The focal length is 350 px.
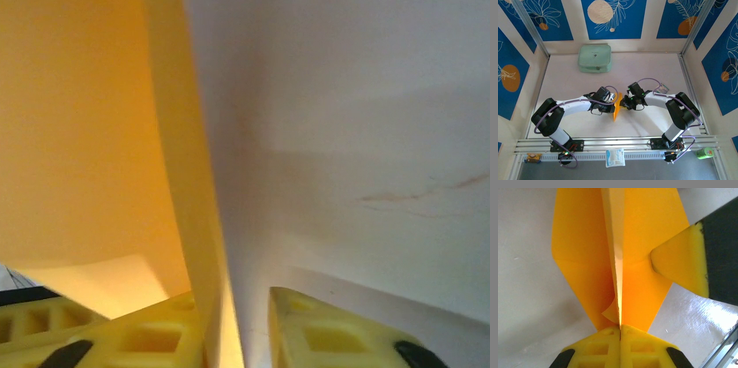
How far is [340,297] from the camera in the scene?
0.357ft

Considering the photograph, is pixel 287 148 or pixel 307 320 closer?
pixel 307 320

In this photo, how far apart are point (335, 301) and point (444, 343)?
0.102 ft

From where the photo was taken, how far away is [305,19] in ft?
0.257

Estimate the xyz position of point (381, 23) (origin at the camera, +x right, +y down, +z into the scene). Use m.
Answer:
(0.027, -0.032, 0.069)

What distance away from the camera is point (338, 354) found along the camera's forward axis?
6.1 cm

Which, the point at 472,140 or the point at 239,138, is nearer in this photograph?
the point at 472,140

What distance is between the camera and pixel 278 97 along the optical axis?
0.092 m

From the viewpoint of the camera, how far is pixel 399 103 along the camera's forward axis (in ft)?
0.241

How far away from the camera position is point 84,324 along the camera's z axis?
12.8 cm

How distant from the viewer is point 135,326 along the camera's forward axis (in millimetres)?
70

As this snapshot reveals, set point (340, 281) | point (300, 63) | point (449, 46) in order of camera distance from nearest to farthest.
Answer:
point (449, 46) < point (300, 63) < point (340, 281)

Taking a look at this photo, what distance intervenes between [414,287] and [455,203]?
2.8 cm

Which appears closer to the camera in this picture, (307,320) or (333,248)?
(307,320)

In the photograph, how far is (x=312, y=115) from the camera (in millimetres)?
88

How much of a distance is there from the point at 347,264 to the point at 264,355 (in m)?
0.078

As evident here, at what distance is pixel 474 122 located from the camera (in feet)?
0.217

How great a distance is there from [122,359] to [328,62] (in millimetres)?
73

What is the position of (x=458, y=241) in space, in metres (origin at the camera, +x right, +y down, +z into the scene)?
(0.048, 0.013, 0.078)

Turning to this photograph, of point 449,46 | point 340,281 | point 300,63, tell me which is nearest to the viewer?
point 449,46

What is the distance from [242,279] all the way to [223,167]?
49 millimetres

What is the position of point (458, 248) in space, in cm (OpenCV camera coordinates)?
(4.8, 1.4, 7.8)

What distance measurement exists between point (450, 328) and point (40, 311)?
0.131 m
